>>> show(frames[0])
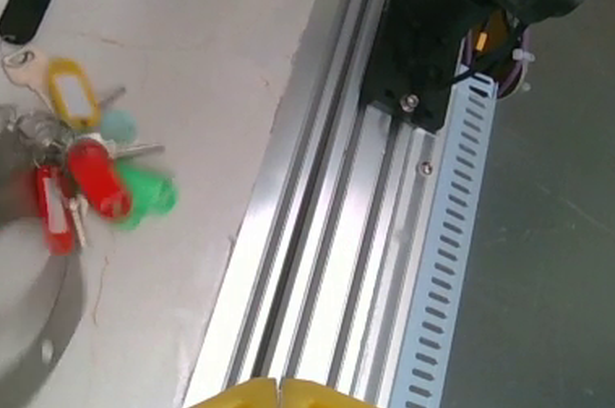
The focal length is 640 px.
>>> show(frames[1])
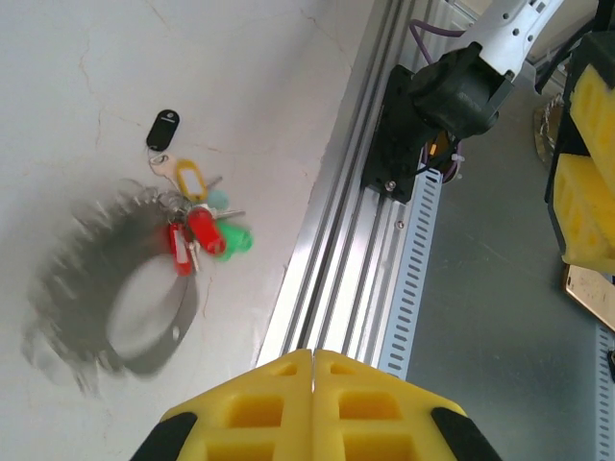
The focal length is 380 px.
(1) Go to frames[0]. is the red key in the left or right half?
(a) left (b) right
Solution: (a)
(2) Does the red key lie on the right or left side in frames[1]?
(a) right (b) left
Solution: (b)
